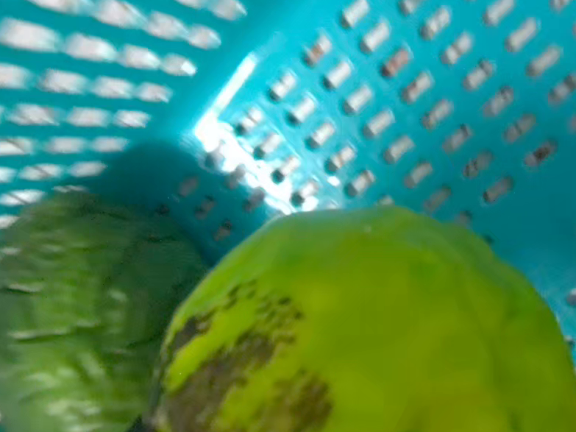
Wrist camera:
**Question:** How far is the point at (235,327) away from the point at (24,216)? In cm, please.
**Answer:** approx. 10.2 centimeters

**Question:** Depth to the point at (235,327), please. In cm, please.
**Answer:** approx. 7.3 centimeters

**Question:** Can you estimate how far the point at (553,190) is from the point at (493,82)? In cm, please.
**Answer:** approx. 3.3 centimeters

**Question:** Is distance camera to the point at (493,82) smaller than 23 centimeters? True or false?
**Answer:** true

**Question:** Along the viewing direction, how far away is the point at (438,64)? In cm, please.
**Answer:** approx. 13.1 centimeters

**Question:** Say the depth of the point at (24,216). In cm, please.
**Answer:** approx. 15.1 centimeters

